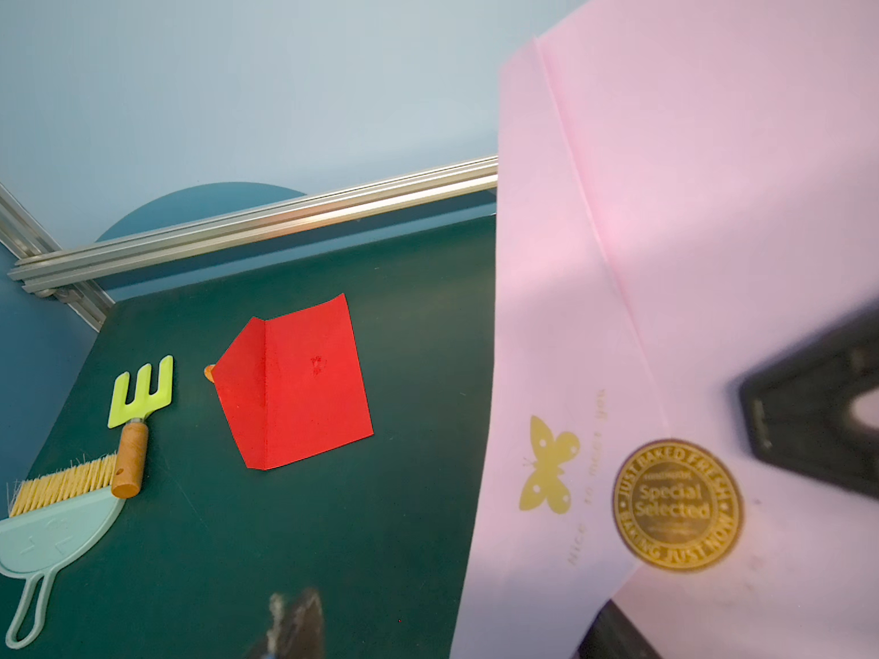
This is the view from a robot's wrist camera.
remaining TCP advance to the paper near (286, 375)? Something like 33.1 centimeters.
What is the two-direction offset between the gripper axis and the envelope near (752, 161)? You'd move 6.5 centimeters right and 8.9 centimeters up.
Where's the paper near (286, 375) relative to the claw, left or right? Left, no doubt.
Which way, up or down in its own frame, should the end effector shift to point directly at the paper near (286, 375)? Move the gripper down.
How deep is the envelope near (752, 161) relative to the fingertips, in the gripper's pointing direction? I'd say 3.0 centimeters.
